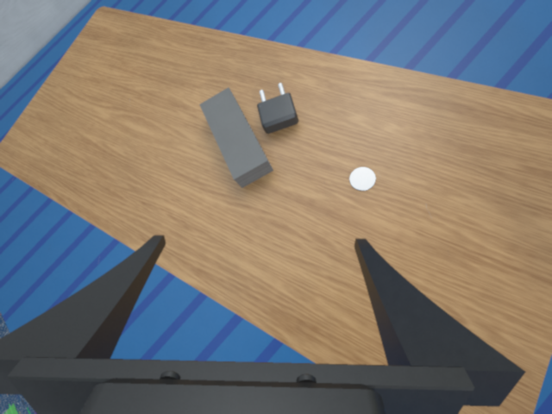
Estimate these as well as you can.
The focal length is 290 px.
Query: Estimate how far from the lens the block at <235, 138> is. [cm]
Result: It's roughly 25.8 cm from the lens.
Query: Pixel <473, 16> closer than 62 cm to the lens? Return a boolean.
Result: True
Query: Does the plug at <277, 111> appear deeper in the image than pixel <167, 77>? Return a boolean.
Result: False
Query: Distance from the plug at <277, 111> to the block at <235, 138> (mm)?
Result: Around 44 mm, point to point.
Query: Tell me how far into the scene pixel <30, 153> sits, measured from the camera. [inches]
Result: 13.8 in.
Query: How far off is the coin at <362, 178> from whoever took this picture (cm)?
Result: It's about 23.7 cm away.
